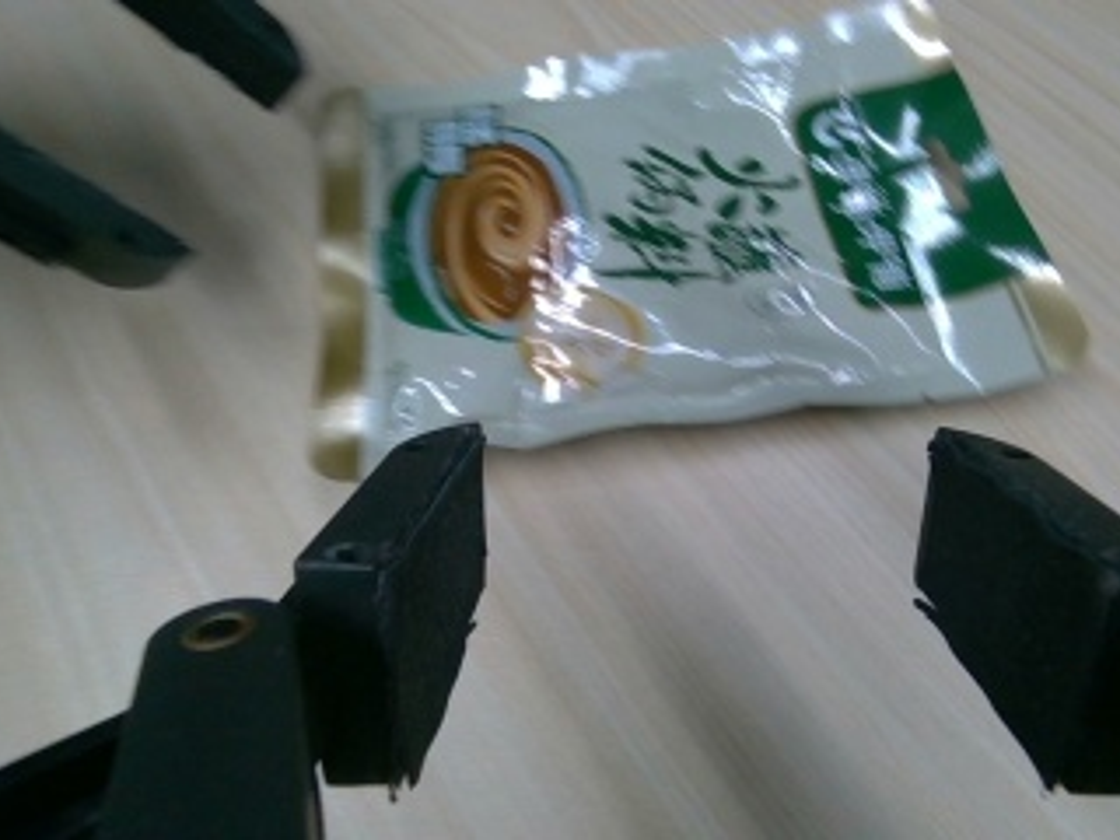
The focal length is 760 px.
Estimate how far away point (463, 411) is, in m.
0.18
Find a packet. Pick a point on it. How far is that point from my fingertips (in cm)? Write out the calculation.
Where the fingertips would meet: at (688, 478), depth: about 11.2 cm
Packet: at (705, 236), depth: about 20.0 cm
Forward = object depth - fingertip depth = 20.0 - 11.2 = 8.8 cm
Right of the fingertips: about 1.2 cm
Down from the fingertips: about -5.7 cm
Total distance = sqrt(forward^2 + right^2 + down^2) = sqrt(8.8^2 + 1.2^2 + (-5.7)^2) = 10.6 cm
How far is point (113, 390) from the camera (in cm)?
19.7
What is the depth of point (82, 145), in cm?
23.4
